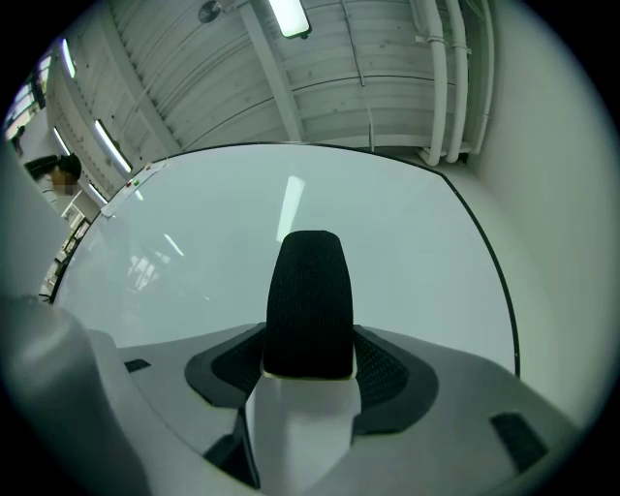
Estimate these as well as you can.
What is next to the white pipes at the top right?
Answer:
A plain pale wall
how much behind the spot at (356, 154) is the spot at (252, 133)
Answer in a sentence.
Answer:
Relative to the camera, the spot at (252, 133) is deeper than the spot at (356, 154) by 89.7 cm.
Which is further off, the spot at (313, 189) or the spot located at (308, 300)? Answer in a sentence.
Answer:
Seen from the camera, of the spot at (313, 189) and the spot located at (308, 300) the further one is the spot at (313, 189).
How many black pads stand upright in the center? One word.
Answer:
One
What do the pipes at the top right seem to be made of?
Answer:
They seem to be made of white-painted metal or plastic.
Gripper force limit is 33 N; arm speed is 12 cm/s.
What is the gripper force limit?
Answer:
The gripper force limit is 33 N.
